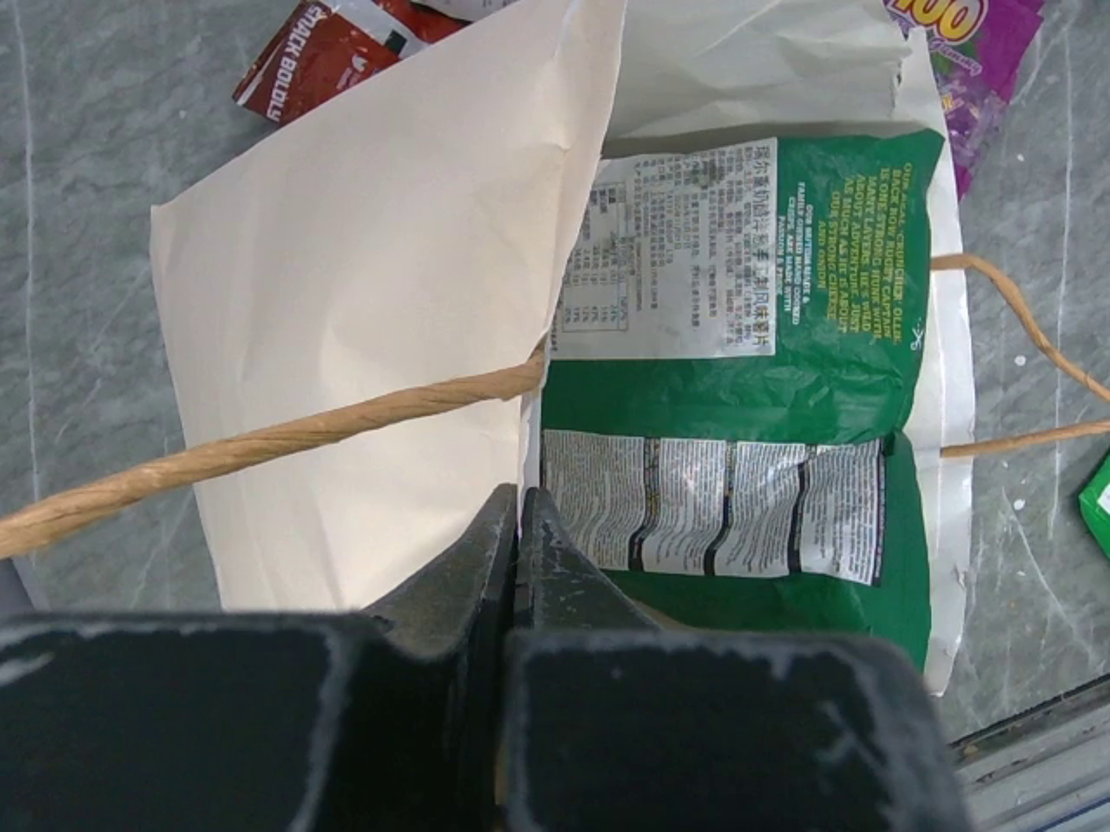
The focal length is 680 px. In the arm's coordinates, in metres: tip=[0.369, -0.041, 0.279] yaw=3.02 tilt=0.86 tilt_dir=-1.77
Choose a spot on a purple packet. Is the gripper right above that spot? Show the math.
Purple packet: at (980, 39)
Where the gripper would land: (526, 443)
Offset right in the picture ~ 0.251 m
Offset up in the picture ~ 0.226 m
Picture right, in the arm's axes = (cos(yaw), sin(yaw)) = (cos(3.02), sin(3.02)) = (-0.993, 0.121)
Picture up, in the arm's axes = (-sin(yaw), cos(yaw)) = (-0.121, -0.993)
Move = offset right * picture right + offset up * picture up = 0.251 * (-0.993, 0.121) + 0.226 * (-0.121, -0.993) = (-0.277, -0.194) m
Goal = tip + move = (0.369, -0.041) + (-0.277, -0.194) = (0.092, -0.235) m
Distance to move = sqrt((-0.277)**2 + (-0.194)**2) = 0.338 m
Lined up (within 0.02 m)? 0.338 >= 0.02, so no
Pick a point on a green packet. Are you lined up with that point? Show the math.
Green packet: at (737, 333)
Where the gripper would land: (526, 443)
Offset right in the picture ~ 0.073 m
Offset up in the picture ~ 0.049 m
Picture right, in the arm's axes = (cos(yaw), sin(yaw)) = (cos(3.02), sin(3.02)) = (-0.993, 0.121)
Picture up, in the arm's axes = (-sin(yaw), cos(yaw)) = (-0.121, -0.993)
Move = offset right * picture right + offset up * picture up = 0.073 * (-0.993, 0.121) + 0.049 * (-0.121, -0.993) = (-0.078, -0.040) m
Goal = tip + move = (0.369, -0.041) + (-0.078, -0.040) = (0.291, -0.081) m
Distance to move = sqrt((-0.078)**2 + (-0.040)**2) = 0.088 m
Lined up (within 0.02 m)? 0.088 >= 0.02, so no
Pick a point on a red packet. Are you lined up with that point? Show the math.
Red packet: at (333, 44)
Where the gripper would land: (526, 443)
Offset right in the picture ~ -0.104 m
Offset up in the picture ~ 0.219 m
Picture right, in the arm's axes = (cos(yaw), sin(yaw)) = (cos(3.02), sin(3.02)) = (-0.993, 0.121)
Picture up, in the arm's axes = (-sin(yaw), cos(yaw)) = (-0.121, -0.993)
Move = offset right * picture right + offset up * picture up = -0.104 * (-0.993, 0.121) + 0.219 * (-0.121, -0.993) = (0.077, -0.230) m
Goal = tip + move = (0.369, -0.041) + (0.077, -0.230) = (0.446, -0.271) m
Distance to move = sqrt(0.077**2 + (-0.230)**2) = 0.243 m
Lined up (within 0.02 m)? 0.243 >= 0.02, so no
